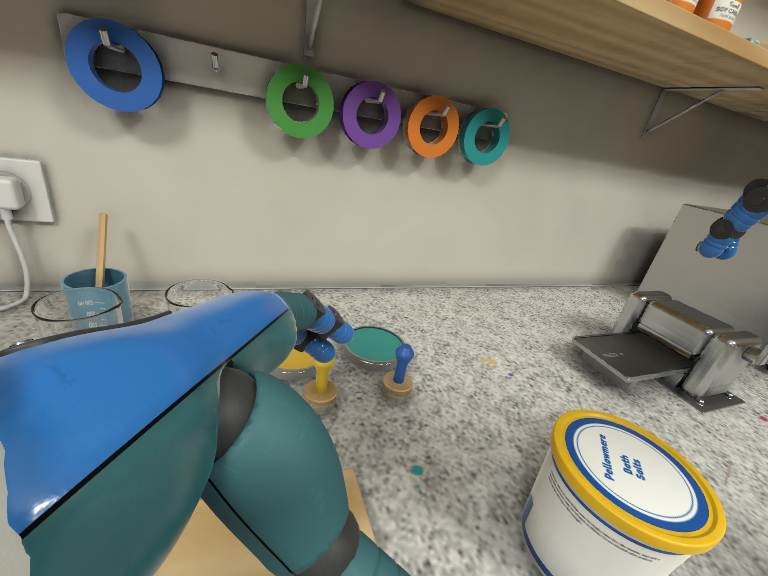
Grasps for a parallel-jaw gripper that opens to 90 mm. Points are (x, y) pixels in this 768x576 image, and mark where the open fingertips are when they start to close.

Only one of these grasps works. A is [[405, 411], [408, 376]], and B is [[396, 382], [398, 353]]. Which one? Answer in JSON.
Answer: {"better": "B", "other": "finger_hits_object"}

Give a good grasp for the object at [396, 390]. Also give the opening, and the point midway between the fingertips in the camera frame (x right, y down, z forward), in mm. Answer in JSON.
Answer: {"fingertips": [[384, 363], [419, 372]], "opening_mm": 45, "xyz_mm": [22, 99, 441]}

